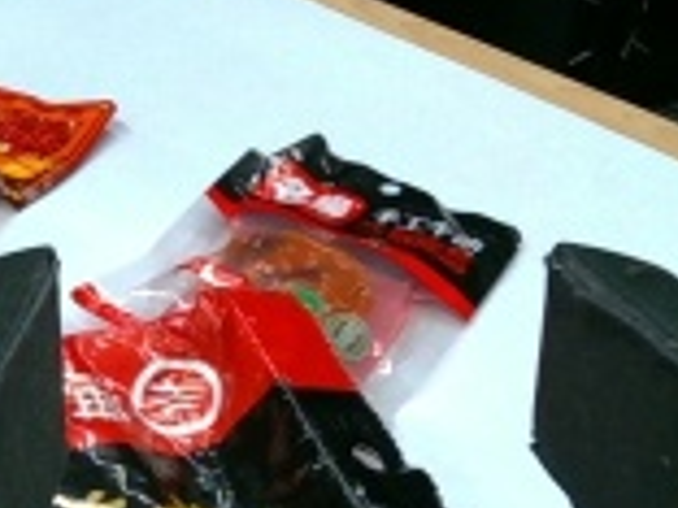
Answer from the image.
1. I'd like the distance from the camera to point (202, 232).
Approx. 0.362 m.
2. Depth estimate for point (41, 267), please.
Approx. 0.093 m.
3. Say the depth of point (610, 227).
Approx. 0.411 m.
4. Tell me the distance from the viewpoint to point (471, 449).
Approx. 0.298 m.
